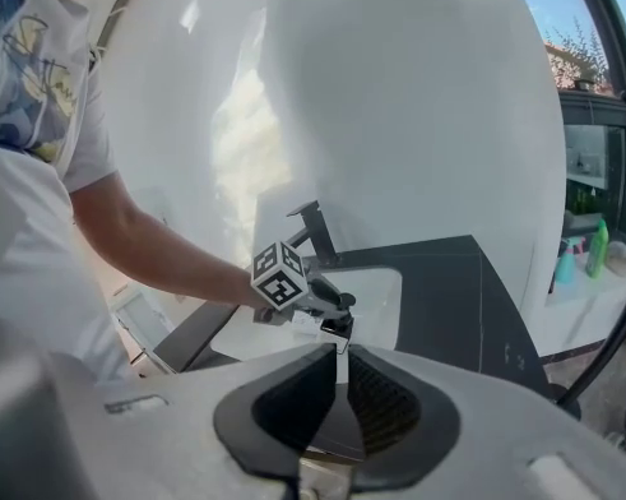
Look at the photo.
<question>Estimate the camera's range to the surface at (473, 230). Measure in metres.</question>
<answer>It's about 0.398 metres away.</answer>
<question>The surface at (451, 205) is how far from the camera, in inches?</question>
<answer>Somewhere near 15.8 inches.</answer>
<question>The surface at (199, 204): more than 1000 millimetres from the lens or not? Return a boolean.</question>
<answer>false</answer>
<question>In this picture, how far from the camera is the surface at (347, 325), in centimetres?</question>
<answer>Maybe 39.0 centimetres.</answer>
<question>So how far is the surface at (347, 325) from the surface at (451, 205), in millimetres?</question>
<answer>About 390 millimetres, straight-line.</answer>
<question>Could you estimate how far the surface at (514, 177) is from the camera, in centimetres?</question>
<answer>29.8 centimetres or so.</answer>
